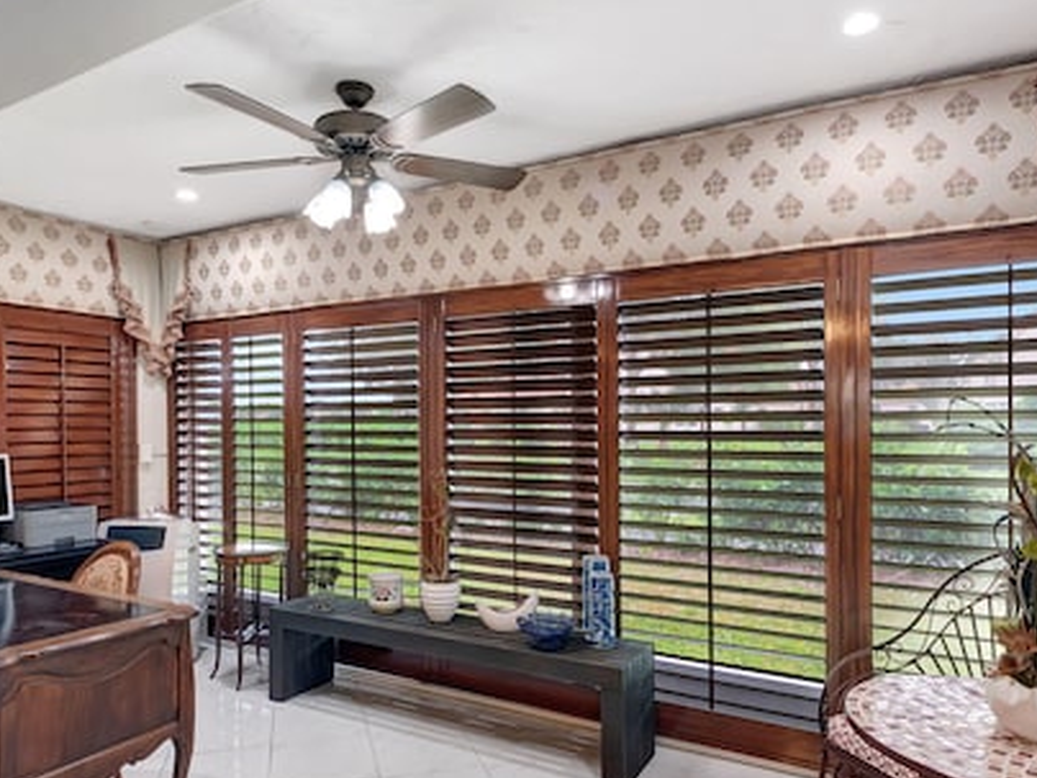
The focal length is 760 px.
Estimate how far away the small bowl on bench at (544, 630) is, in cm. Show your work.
Opposite edges: (518, 630), (577, 631)
True size ≈ 24.9 cm
Apparent size = √((577 − 518)² + (631 − 630)²) = 59 px
Distance from the camera = focal length × true size ÷ apparent size = 760 × 24.9 ÷ 59 = 320.7 cm
